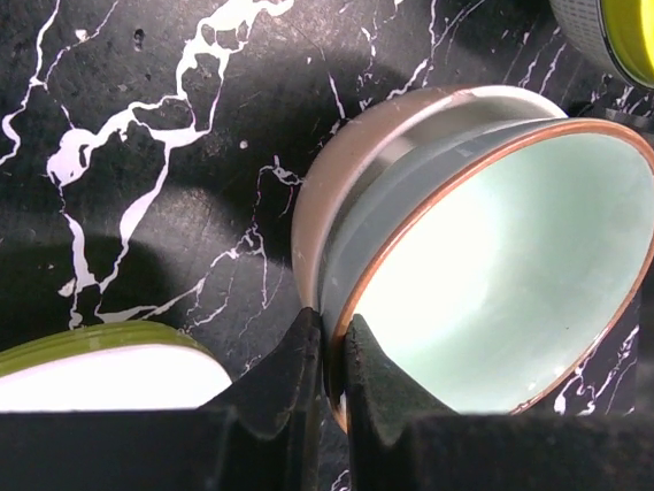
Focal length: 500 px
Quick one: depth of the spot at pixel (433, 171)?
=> It's about 12.0 cm away.
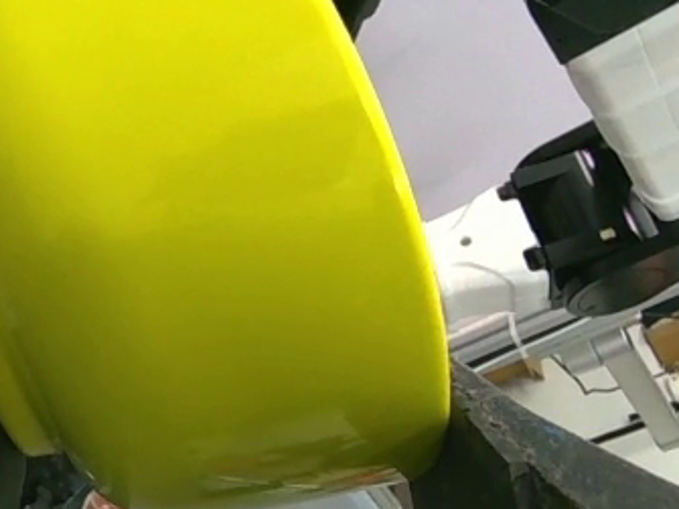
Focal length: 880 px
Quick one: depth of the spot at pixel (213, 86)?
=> It's about 9.2 cm away.
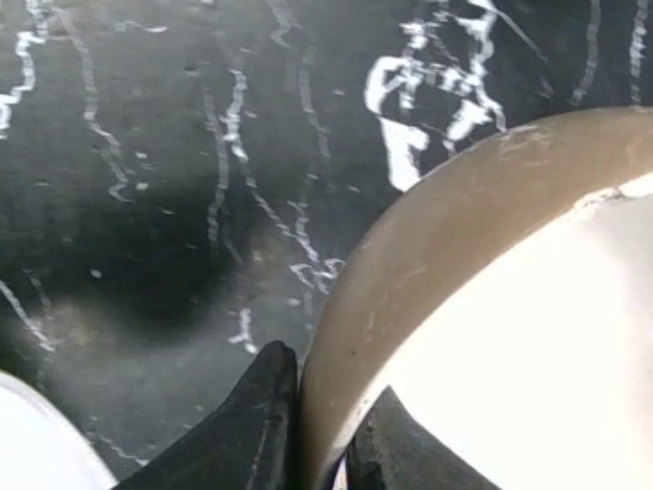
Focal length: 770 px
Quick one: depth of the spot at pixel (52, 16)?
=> It's about 21.5 cm away.
